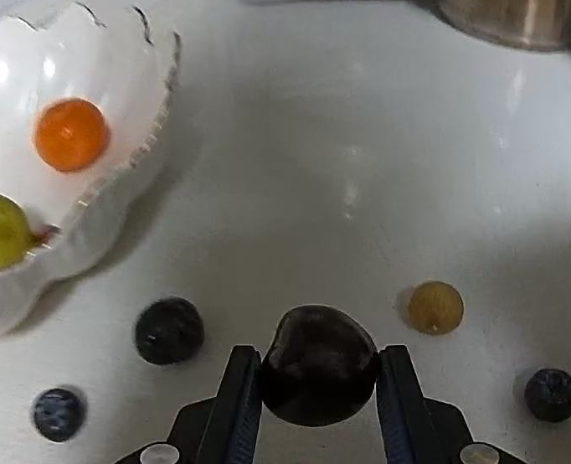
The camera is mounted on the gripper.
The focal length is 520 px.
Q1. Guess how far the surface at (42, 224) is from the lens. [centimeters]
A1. 26.2

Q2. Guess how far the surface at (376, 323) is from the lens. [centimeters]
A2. 21.5

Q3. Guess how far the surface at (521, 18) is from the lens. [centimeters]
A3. 36.4

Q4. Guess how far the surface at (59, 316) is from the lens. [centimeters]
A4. 22.7

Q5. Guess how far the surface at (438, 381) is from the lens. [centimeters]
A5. 19.3

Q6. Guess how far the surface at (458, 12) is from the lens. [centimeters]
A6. 39.8

